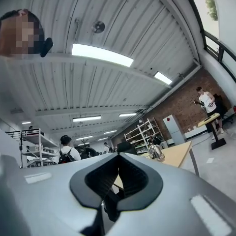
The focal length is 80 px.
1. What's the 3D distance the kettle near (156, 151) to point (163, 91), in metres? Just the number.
3.23
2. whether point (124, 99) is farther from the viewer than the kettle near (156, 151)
yes
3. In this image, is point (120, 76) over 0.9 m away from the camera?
yes
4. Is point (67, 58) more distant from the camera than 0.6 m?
yes
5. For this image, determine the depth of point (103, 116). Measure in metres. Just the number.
3.17
